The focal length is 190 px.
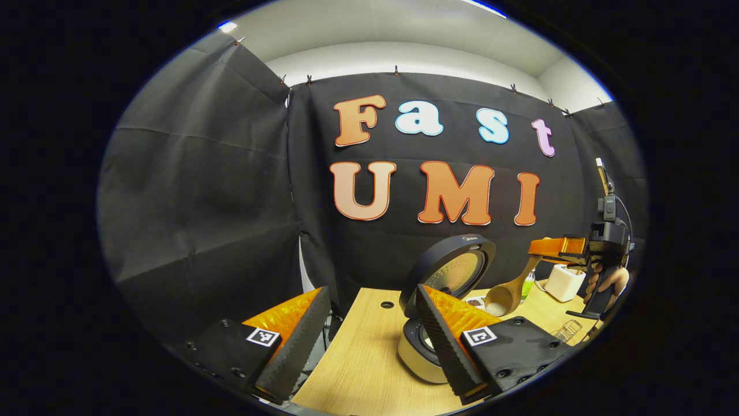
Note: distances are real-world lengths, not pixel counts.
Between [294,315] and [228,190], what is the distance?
62.6cm

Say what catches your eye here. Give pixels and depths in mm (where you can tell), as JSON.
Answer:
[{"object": "wooden spoon", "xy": [507, 292], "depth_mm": 237}, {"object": "rice cooker", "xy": [417, 353]}, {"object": "wooden table", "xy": [361, 361]}]

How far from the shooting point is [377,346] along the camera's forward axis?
0.430 metres

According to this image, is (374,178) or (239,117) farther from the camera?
(374,178)

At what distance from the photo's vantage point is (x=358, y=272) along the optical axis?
0.975m

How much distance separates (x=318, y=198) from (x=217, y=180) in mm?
550

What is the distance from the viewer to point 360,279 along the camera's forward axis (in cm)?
98.1

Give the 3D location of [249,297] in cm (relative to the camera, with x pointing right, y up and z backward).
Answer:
(-47.1, -38.2, -52.5)

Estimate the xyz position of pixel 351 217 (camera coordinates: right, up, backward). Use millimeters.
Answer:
(-95, -39, -904)

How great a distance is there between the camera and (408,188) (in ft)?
2.674

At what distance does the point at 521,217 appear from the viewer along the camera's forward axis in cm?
71.3

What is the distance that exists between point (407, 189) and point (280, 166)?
0.642 meters

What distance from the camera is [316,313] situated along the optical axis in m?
0.111

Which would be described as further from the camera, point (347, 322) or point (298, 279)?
point (298, 279)

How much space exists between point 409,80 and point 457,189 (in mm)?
723

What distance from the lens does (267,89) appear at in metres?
0.632

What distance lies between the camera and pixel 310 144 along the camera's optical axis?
89.7 centimetres

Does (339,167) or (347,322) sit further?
(339,167)
